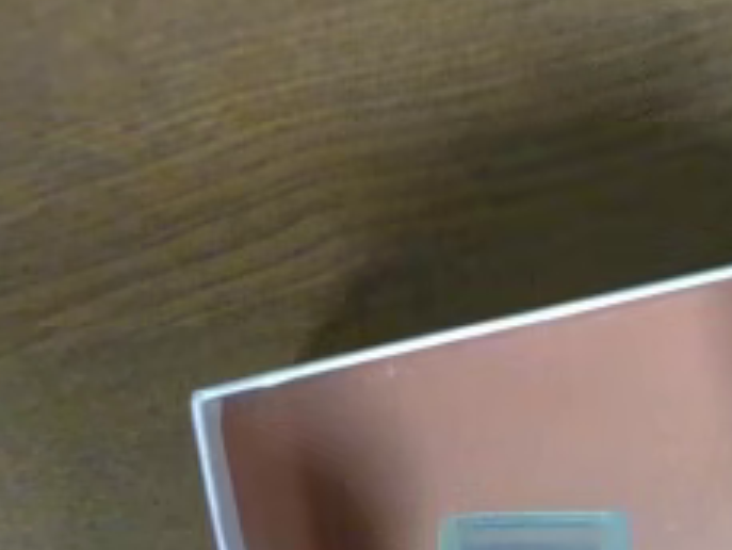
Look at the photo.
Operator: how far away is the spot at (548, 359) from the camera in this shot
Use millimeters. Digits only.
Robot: 277
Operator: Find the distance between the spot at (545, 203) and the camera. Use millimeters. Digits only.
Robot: 280
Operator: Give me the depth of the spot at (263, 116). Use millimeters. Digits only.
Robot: 291
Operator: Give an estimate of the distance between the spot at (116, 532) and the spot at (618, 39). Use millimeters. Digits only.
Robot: 189
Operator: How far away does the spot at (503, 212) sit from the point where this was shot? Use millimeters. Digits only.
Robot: 281
